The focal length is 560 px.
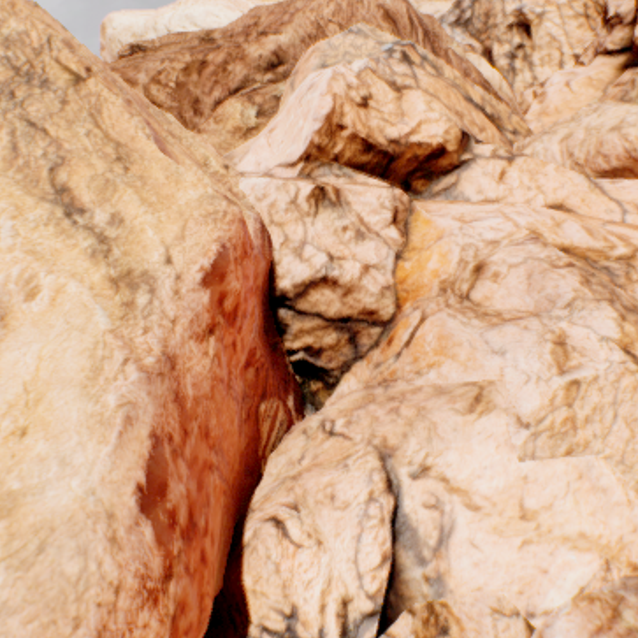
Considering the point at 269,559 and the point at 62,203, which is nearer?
the point at 62,203

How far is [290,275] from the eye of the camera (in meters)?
13.2

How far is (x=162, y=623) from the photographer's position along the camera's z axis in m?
5.44

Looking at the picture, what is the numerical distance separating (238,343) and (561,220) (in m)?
8.04

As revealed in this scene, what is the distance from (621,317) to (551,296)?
125 cm

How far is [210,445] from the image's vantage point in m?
8.06

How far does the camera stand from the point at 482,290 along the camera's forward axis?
1163 cm

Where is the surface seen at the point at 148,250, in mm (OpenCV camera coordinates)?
(-2274, -941, 7507)

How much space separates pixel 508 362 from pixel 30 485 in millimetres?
7561

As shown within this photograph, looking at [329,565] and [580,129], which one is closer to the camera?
[329,565]

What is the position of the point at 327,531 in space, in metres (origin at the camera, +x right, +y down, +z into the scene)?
(0.14, 3.23, 9.00)

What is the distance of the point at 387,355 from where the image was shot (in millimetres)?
12726

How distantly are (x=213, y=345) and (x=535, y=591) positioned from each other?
5.97m

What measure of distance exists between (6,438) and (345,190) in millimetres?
10002

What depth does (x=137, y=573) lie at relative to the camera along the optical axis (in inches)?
207

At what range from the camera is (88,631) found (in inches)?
186

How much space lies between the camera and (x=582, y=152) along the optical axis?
52.0ft

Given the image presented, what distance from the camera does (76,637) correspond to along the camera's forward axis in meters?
4.64

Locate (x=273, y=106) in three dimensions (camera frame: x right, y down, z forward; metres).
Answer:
(-1.54, -7.26, 18.53)

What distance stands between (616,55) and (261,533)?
39.0m

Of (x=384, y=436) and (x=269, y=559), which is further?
(x=384, y=436)

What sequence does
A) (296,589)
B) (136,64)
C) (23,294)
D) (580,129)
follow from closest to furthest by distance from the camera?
(23,294)
(296,589)
(580,129)
(136,64)

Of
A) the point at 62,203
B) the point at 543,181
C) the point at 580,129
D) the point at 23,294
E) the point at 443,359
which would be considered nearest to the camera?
the point at 23,294
